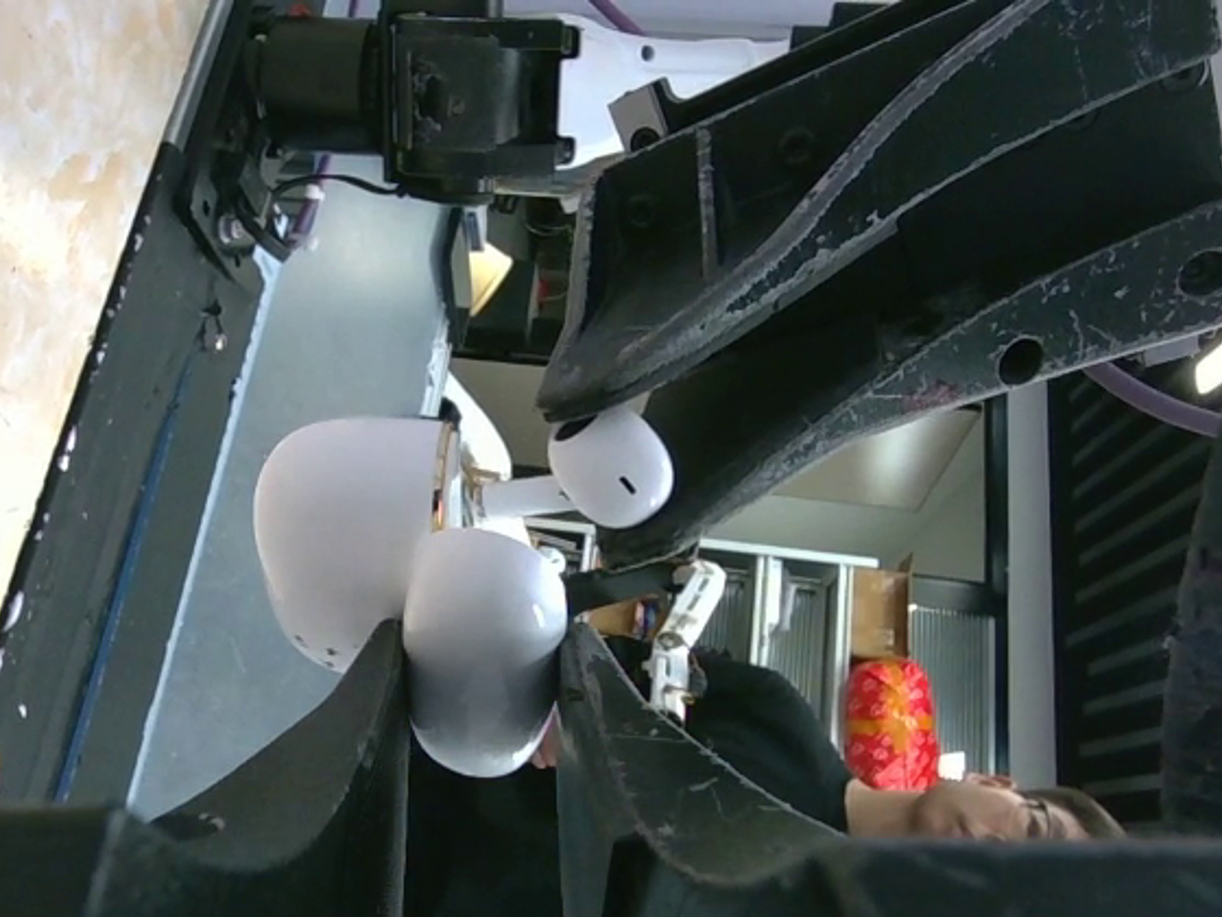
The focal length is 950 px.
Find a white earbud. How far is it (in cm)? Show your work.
Pixel: (483, 612)
Endpoints: (459, 772), (499, 535)
Apparent span = √((499 - 459)² + (772 - 535)²) = 240 px
Physical span ≈ 3.4 cm
Distance = focal length × physical span / apparent span = 950 × 3.4 / 240 = 13.5 cm
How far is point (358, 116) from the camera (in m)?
0.440
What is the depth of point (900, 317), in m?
0.163
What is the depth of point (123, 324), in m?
0.383
